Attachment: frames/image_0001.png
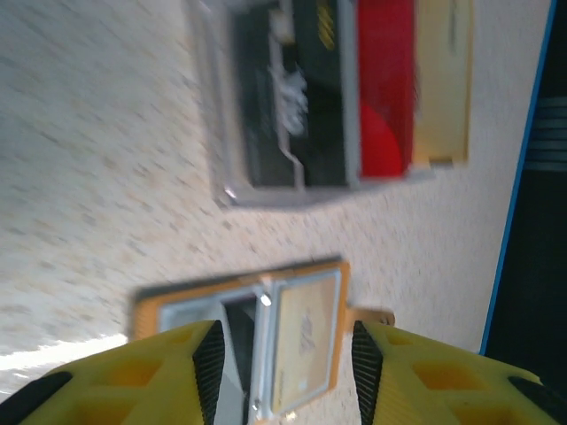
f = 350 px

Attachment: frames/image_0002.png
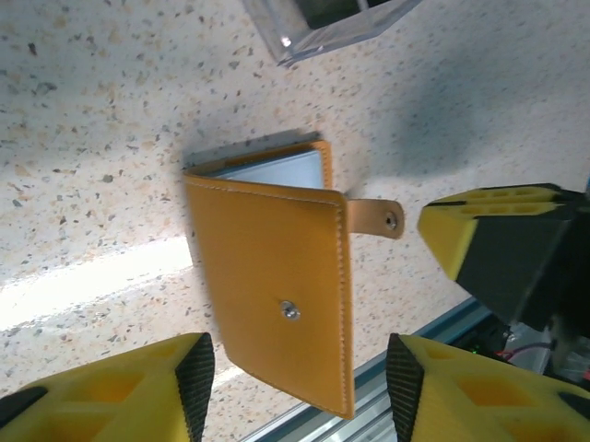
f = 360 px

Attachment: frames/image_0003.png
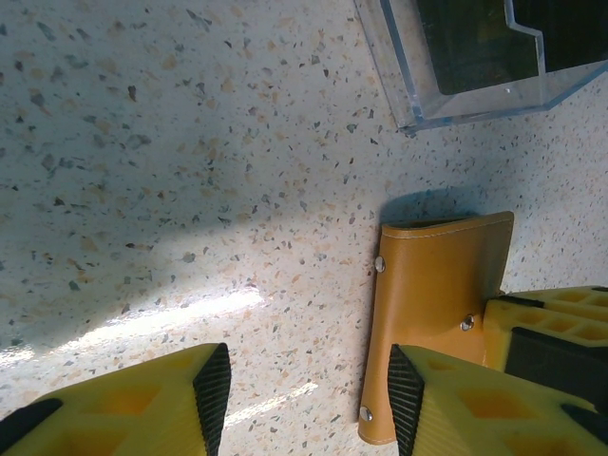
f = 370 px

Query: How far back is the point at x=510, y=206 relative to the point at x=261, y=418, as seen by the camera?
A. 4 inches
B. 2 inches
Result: B. 2 inches
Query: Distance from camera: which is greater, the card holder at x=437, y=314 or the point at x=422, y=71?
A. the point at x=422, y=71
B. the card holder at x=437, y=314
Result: B. the card holder at x=437, y=314
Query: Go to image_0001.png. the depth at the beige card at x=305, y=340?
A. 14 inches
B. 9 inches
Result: B. 9 inches
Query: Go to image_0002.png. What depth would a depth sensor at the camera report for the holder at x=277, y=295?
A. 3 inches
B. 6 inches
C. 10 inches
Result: B. 6 inches
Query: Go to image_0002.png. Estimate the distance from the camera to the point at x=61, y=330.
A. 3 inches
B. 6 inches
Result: B. 6 inches
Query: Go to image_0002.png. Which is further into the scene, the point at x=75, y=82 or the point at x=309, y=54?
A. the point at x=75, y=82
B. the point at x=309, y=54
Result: B. the point at x=309, y=54
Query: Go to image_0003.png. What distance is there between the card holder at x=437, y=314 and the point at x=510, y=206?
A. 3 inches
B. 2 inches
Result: A. 3 inches
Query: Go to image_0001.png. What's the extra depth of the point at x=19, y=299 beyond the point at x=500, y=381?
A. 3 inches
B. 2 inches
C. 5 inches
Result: A. 3 inches
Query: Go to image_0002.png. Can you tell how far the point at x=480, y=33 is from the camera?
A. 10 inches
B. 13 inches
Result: A. 10 inches
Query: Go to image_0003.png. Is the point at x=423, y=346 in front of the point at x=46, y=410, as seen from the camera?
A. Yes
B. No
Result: B. No
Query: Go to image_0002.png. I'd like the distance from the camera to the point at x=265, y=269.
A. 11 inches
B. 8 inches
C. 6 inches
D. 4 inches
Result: C. 6 inches
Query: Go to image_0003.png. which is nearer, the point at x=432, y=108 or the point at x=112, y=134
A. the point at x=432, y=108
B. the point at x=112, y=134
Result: B. the point at x=112, y=134
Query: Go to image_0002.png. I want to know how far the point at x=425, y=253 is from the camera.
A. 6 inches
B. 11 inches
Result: B. 11 inches
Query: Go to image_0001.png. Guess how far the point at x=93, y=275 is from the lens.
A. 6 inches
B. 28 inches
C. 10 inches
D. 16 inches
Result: A. 6 inches
